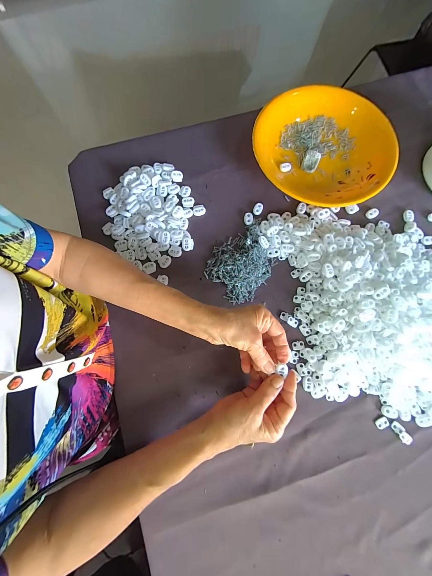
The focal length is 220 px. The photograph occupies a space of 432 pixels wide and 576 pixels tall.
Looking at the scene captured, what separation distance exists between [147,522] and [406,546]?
1.146ft

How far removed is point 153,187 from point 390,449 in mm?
556

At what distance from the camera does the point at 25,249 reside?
0.722 ft

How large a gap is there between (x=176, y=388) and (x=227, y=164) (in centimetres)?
40.2

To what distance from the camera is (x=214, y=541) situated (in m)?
0.294

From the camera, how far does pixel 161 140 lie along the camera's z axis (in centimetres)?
41.9

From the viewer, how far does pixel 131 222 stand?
0.373 meters

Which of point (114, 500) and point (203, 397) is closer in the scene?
point (114, 500)

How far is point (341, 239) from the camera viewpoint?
14.14 inches

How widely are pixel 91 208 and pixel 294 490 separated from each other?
53.7cm

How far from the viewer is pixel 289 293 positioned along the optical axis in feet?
1.208

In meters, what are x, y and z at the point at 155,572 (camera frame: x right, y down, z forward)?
(-0.078, 0.361, 0.279)

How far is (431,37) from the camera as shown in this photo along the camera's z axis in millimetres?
591

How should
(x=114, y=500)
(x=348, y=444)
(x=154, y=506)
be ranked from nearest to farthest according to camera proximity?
(x=114, y=500)
(x=154, y=506)
(x=348, y=444)

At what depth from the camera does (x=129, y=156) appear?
1.322 feet

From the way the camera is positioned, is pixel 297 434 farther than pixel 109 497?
Yes

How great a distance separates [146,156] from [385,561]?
2.332 feet

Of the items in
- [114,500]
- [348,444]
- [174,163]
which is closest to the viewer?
[114,500]

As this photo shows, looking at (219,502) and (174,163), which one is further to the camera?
(174,163)

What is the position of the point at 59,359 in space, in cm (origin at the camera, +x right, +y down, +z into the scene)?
(-16.2, 7.3, 22.2)

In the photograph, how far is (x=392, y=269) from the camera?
34.2 centimetres

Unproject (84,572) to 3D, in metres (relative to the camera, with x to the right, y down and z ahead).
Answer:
(-0.384, 0.822, 0.629)

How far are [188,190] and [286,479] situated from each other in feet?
1.558
